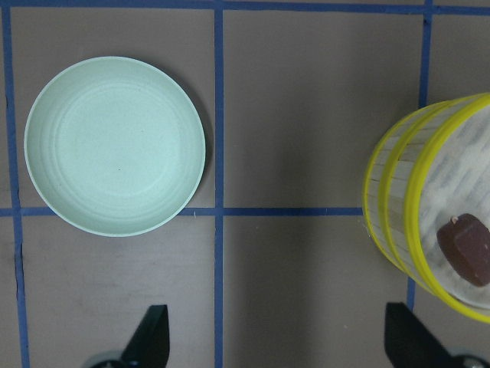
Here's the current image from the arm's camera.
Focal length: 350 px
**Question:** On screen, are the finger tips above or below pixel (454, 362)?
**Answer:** above

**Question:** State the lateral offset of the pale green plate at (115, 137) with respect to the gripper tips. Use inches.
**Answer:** 6.6 inches left

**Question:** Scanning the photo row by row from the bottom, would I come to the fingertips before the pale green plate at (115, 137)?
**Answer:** yes

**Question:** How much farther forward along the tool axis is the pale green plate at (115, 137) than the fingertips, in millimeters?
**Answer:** 267 millimeters

